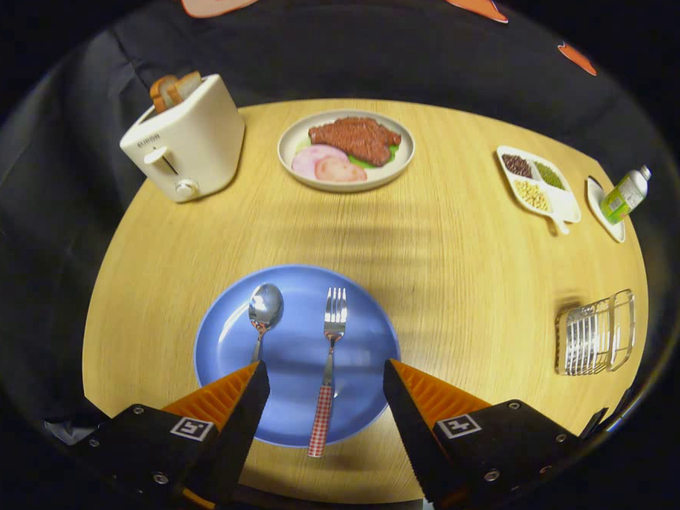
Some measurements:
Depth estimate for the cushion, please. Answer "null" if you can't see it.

null

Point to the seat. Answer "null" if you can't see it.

null

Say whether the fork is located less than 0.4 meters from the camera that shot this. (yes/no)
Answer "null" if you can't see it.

Yes

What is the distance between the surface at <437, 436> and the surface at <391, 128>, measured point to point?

About 0.445 meters

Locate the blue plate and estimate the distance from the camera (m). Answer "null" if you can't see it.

<229, 339>, 0.237 meters

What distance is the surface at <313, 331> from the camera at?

About 0.244 meters

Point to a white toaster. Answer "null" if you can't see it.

<185, 136>

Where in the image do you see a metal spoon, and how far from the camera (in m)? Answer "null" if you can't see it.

<265, 309>, 0.243 meters

